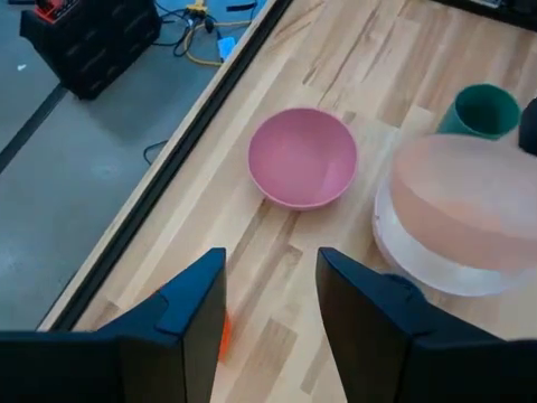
How far apart sideways are the gripper tips and the white bowl at pixel <434, 269>, and in what direction? Report lengths in cm. Return JSON. Positive means right. Answer: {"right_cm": 21.3}
Which way in the onboard image, up or down, gets the tool pointing at the white bowl at pixel <434, 269>? Return JSON. Answer: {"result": "down"}
